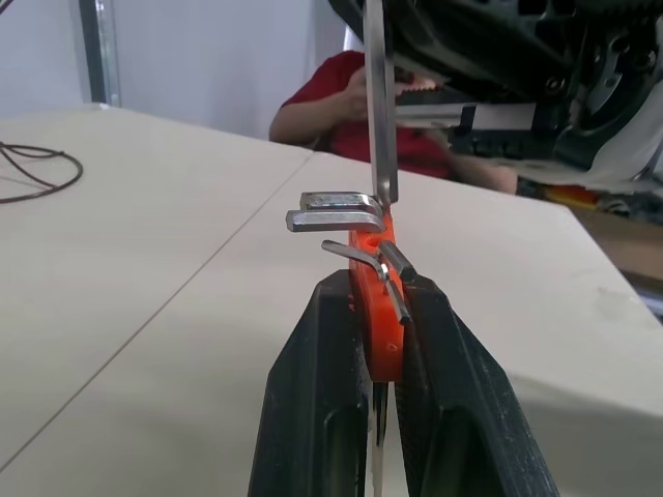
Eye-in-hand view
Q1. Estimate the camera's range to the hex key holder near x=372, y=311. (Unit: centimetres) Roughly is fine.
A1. It's 7 cm away.

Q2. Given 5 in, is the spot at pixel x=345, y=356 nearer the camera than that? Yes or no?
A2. yes

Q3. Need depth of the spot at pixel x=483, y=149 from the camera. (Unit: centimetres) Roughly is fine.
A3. About 12 cm from the camera.

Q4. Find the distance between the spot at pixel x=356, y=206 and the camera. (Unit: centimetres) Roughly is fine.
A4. It's 9 cm away.

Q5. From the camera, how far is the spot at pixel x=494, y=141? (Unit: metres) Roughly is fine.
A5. About 0.12 m.

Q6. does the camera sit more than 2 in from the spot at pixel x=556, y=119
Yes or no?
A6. yes

